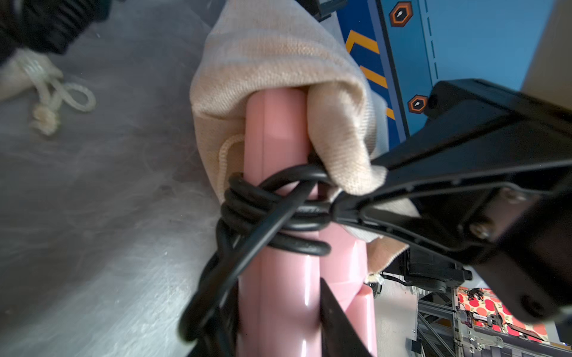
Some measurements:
Input: quick one: wrist camera frame, up or down for the fingers to point at the beige cloth bag @ (269, 47)
Output: up
Input: In which direction and by how much should the end effector translate sideways to align with the pink hair dryer @ (302, 274)? [cm] Just the number. Positive means right.
Output: 0.8
Input: sideways move needed to align with the beige cloth bag @ (269, 47)? [cm] Just the number. Use signs: + is right.
Output: -0.4
Input: In gripper-forward terms, how far away is the beige cloth bag @ (269, 47) from the tips? [cm] Just the number.
Output: 2.4
